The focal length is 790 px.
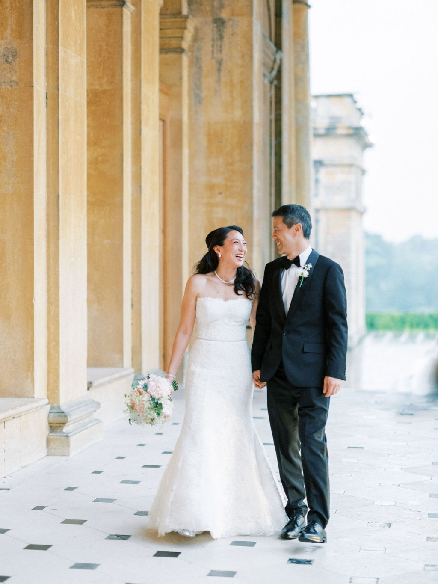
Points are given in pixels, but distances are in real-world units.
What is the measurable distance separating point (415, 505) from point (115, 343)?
483 cm

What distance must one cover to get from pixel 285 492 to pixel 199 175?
342 inches

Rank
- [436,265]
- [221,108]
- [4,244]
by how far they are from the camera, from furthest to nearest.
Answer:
[436,265] → [221,108] → [4,244]

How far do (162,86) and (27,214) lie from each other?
19.0 feet

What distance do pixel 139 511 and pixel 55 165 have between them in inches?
132

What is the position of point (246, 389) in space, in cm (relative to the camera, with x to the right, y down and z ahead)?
(17, 62, 507)

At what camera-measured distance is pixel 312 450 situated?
4.71 m

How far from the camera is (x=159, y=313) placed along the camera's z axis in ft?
40.7

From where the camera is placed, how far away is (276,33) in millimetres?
17453

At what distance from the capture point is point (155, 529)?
511 cm

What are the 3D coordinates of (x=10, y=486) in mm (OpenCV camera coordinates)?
(-1647, 1537, 6277)

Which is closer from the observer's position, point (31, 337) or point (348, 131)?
point (31, 337)

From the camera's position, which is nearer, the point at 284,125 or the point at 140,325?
the point at 140,325

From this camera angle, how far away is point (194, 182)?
42.8 feet

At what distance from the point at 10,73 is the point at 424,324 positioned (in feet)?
138

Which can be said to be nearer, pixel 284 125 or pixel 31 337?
pixel 31 337

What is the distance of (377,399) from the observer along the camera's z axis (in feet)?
37.7

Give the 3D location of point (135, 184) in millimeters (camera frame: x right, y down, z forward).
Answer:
(-1052, -1363, 10023)

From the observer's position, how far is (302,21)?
19.9 meters

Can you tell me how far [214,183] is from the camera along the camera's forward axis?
42.9ft

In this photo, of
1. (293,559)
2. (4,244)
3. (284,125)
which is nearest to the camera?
(293,559)

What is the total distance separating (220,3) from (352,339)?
20893 mm

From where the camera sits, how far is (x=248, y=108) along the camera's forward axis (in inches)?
512
